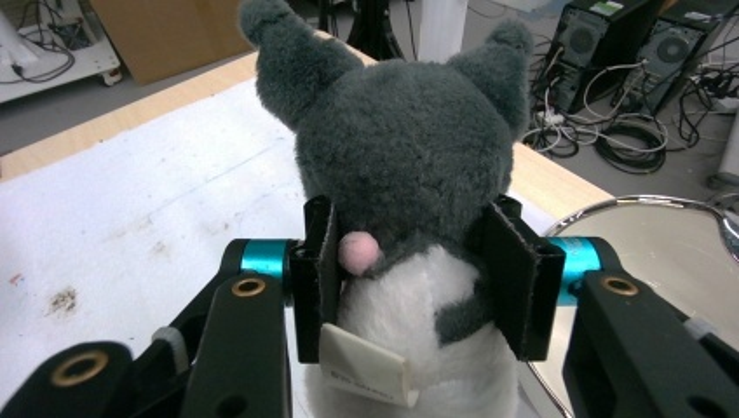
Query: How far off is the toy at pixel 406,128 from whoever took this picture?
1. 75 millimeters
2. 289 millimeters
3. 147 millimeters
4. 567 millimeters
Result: 1
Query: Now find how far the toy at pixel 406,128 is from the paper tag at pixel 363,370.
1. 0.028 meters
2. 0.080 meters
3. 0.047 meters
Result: 3
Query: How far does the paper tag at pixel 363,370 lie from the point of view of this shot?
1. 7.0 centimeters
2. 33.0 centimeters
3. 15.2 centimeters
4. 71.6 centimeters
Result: 1
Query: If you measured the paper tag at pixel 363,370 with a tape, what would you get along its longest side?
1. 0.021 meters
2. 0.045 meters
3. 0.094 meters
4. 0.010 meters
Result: 1
